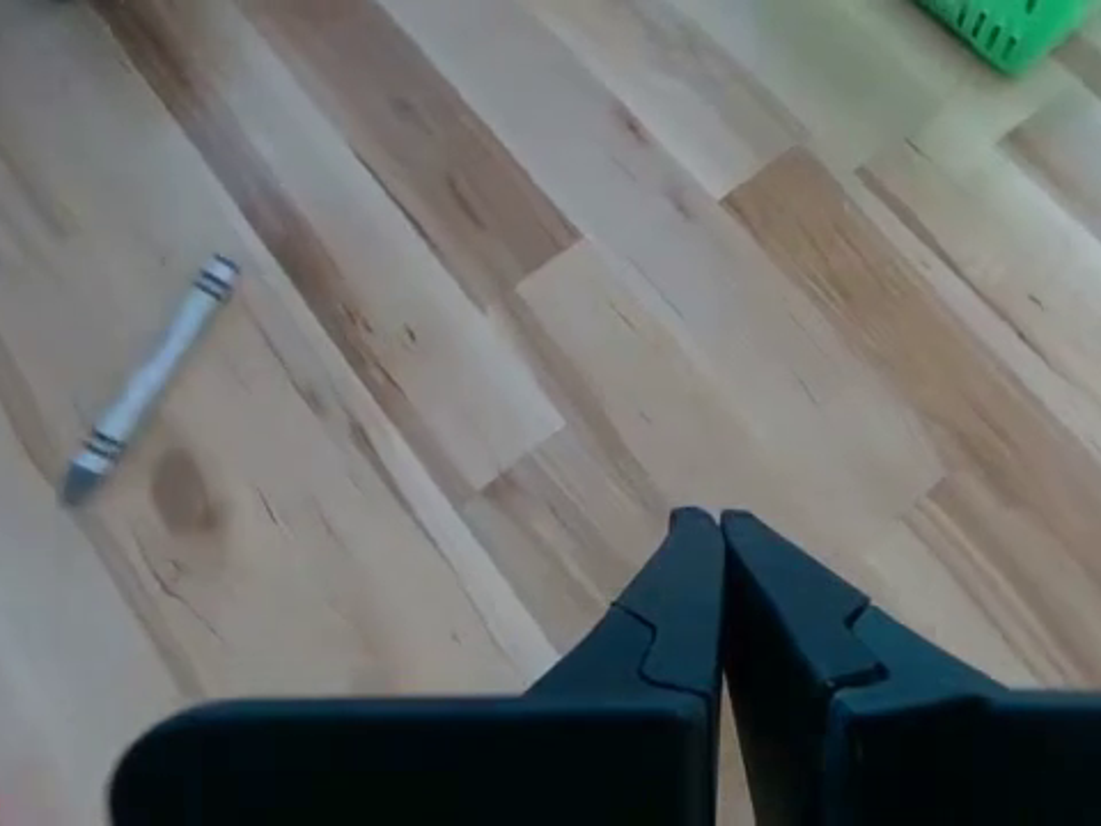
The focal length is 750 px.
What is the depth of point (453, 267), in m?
0.253
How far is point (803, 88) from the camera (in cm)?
27.0
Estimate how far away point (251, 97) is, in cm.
27.5
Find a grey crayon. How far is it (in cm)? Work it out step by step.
Location: (212, 290)
Edges: (67, 500), (230, 261)
Span in pixels = sqrt((230 - 67)^2 + (500 - 261)^2) = 289 px
Physical span ≈ 9.2 cm
Depth = focal length * physical span / span in pixels = 750 * 9.2 / 289 = 23.9 cm
